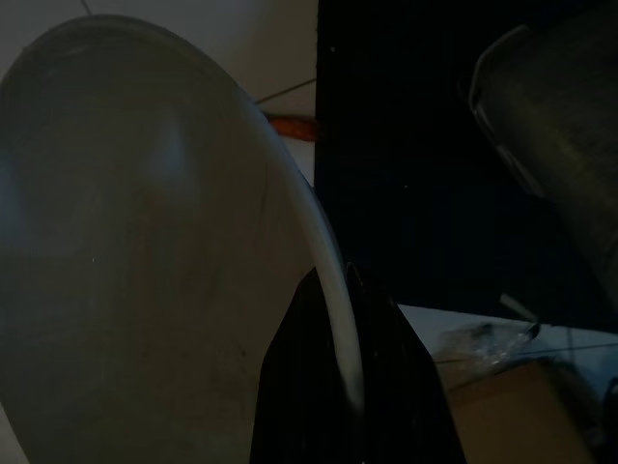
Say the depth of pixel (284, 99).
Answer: 52.1cm from the camera.
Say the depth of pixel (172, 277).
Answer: 14.1cm from the camera.
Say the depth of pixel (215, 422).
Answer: 13.2cm from the camera.
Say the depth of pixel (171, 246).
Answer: 13.8cm from the camera.
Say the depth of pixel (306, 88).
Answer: 50.9cm from the camera.
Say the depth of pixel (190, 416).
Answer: 13.8cm from the camera.
